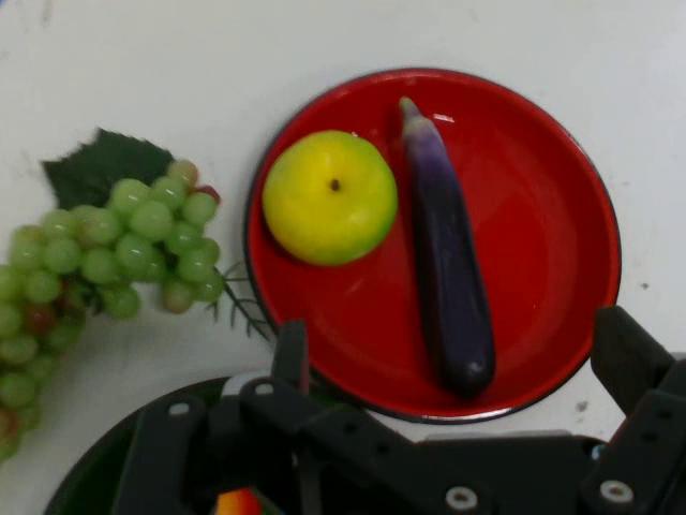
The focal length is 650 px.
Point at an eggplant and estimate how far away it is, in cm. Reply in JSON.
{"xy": [453, 300], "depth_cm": 38.6}
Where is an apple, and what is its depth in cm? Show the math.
Position in the image: (329, 193)
Endpoints: (273, 236), (385, 162)
Span in the image = sqrt((385 - 273)^2 + (236 - 162)^2) = 134 px
Real span ≈ 8.0 cm
Distance = focal length * real span / span in the image = 650 * 8.0 / 134 = 38.8 cm
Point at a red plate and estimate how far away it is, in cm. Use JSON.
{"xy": [547, 236], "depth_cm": 44.3}
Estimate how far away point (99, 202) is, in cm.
42.2
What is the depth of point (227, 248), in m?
0.43
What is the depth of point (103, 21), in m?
0.48
